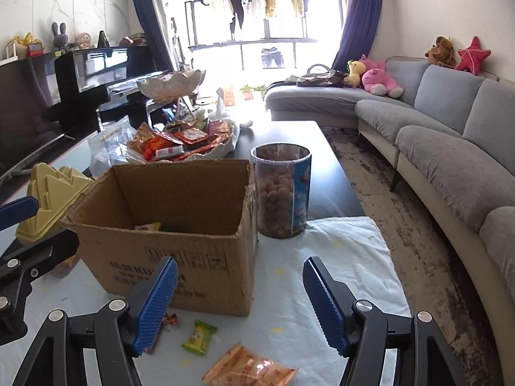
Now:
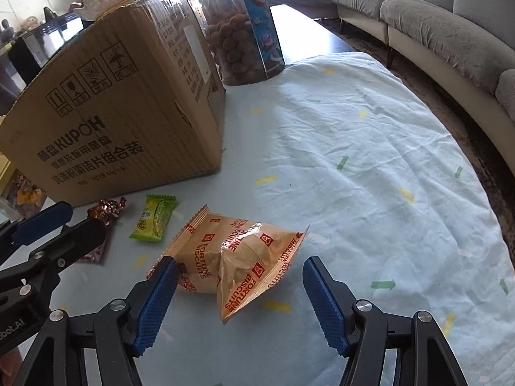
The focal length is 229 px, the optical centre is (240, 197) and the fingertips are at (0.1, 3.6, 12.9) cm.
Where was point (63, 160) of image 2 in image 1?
[133, 276]
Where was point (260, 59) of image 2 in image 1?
[290, 223]
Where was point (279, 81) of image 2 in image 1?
[299, 244]
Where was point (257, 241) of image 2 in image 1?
[272, 373]
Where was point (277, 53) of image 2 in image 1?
[304, 219]
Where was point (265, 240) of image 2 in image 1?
[276, 372]
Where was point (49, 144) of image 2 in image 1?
[128, 264]
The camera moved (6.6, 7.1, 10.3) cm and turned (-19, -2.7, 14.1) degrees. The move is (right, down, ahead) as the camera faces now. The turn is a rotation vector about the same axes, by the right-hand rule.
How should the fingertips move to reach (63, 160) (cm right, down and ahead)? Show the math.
Same point in image 1: (133, 276)
Lens distortion: too large to triangulate
Depth by eye ≈ 16.5 cm
Right of the camera ≈ -16.6 cm
Down from the camera ≈ -3.5 cm
From the fingertips = (right, down, depth) - fingertips = (-16.6, -3.5, 16.5) - (0.1, 3.6, 12.9) = (-16.7, -7.1, 3.6) cm
Would the fingertips close on that exact spot? no
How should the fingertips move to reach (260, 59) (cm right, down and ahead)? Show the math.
Same point in image 1: (290, 223)
Lens distortion: too large to triangulate
Depth by eye ≈ 24.4 cm
Right of the camera ≈ 2.5 cm
Down from the camera ≈ -17.1 cm
From the fingertips = (right, down, depth) - fingertips = (2.5, -17.1, 24.4) - (0.1, 3.6, 12.9) = (2.4, -20.7, 11.5) cm
Would the fingertips close on that exact spot? no
